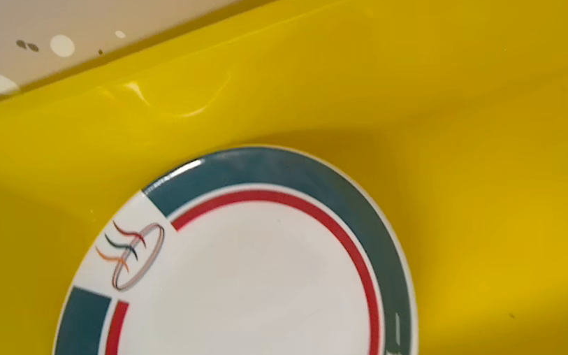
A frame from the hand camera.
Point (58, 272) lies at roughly 30.6cm from the camera.
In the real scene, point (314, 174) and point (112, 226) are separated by 12.0cm, point to point.
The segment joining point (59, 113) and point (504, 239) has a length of 23.0cm.
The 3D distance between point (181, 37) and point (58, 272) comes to 14.9cm.
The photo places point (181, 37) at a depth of 24.7cm.
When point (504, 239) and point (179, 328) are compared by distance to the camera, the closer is point (504, 239).
